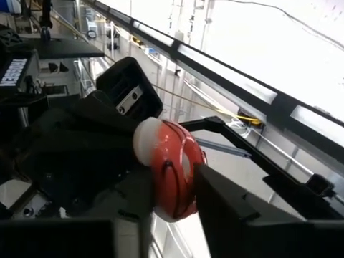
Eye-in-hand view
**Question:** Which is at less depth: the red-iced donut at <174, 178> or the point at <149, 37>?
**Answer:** The red-iced donut at <174, 178>

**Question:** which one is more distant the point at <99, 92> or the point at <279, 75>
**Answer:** The point at <279, 75>

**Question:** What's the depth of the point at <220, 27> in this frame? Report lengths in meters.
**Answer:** 2.54 m

